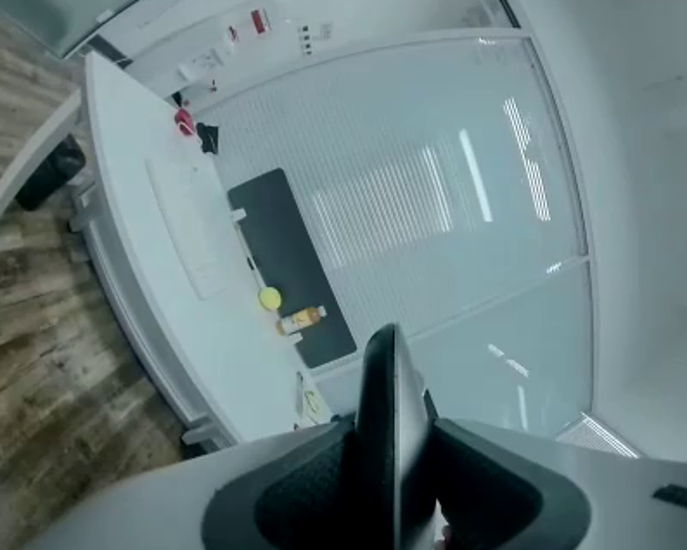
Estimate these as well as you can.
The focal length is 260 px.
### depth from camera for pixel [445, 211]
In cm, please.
96.9 cm

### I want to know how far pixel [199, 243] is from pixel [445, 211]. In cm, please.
84.2 cm

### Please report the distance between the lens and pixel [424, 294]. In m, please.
1.022 m

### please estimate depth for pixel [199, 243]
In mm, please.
636 mm

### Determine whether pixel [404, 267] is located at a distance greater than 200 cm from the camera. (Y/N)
N

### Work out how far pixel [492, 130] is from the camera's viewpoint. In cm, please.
91.4 cm

